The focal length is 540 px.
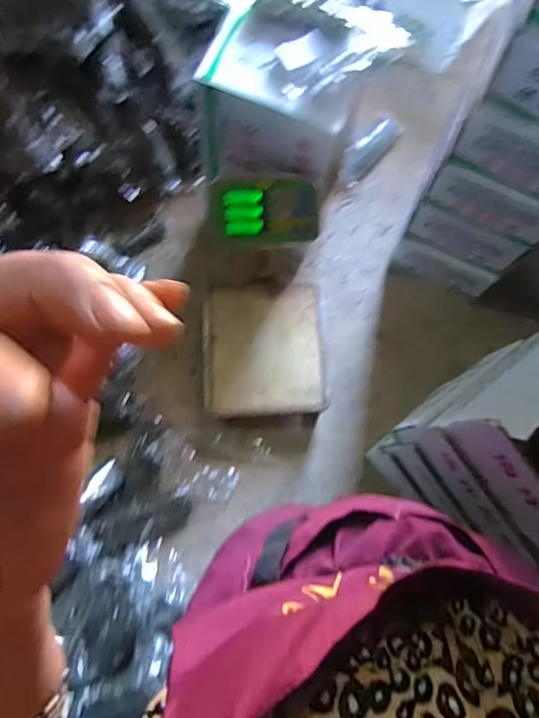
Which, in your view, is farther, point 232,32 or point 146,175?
point 146,175

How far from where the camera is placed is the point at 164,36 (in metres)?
1.323

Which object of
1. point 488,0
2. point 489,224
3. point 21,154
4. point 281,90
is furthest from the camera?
point 488,0

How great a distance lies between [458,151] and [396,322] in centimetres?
54.9

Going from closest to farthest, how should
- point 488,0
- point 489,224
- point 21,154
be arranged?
point 489,224 < point 21,154 < point 488,0

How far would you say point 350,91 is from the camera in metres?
0.998

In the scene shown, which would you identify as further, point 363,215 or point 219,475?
point 363,215

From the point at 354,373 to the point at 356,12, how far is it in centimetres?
85.6

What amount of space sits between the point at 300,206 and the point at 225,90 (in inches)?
11.02

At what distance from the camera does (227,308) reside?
1361 mm

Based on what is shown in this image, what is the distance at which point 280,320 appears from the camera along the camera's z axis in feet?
4.435

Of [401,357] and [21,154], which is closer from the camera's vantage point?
[21,154]

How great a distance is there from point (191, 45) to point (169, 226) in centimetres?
47.1

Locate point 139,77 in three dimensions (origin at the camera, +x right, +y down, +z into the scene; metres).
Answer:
(-0.314, -0.692, 1.304)

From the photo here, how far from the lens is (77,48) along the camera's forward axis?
1193mm

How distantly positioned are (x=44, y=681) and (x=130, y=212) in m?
1.320

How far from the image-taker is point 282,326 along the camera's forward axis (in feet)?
4.429

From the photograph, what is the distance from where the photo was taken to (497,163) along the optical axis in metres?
0.971

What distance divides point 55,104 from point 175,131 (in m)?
0.297

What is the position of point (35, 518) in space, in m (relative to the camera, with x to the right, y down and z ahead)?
(-0.073, 0.050, 0.183)

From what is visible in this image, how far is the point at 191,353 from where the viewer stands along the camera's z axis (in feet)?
4.677

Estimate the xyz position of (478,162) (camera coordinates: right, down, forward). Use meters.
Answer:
(0.409, -0.384, 0.982)

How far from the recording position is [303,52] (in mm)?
1010
